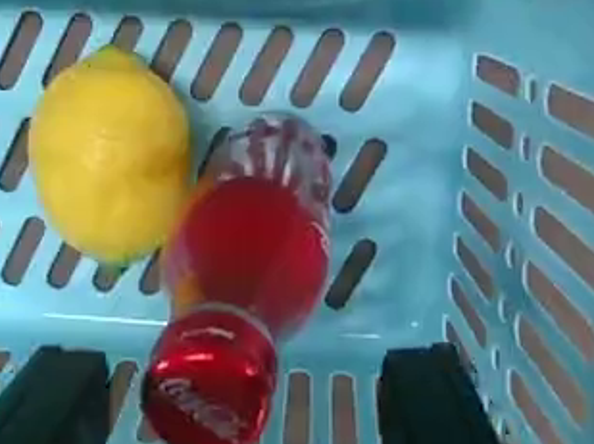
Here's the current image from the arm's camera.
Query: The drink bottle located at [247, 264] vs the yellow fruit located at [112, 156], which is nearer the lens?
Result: The drink bottle is in front.
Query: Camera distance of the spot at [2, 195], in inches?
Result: About 13.4 in from the camera.
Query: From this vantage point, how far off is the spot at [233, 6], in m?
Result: The spot at [233, 6] sits about 0.310 m away.
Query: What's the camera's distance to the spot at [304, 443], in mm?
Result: Close to 303 mm.
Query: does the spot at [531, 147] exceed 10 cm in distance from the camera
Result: Yes
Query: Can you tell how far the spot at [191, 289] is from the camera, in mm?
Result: It's roughly 193 mm from the lens.
